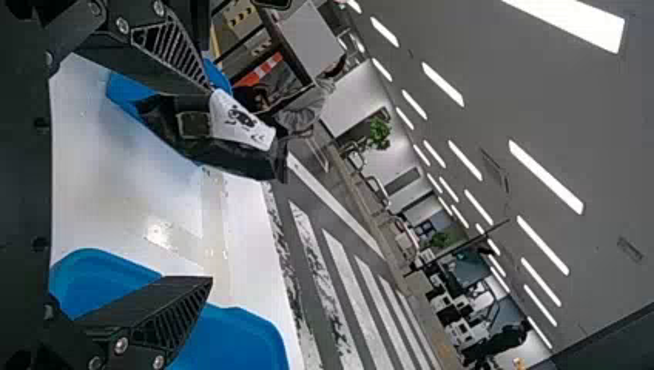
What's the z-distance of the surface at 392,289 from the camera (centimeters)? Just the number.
575.3
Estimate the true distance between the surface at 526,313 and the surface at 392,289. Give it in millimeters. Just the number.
4281
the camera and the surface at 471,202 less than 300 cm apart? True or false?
false
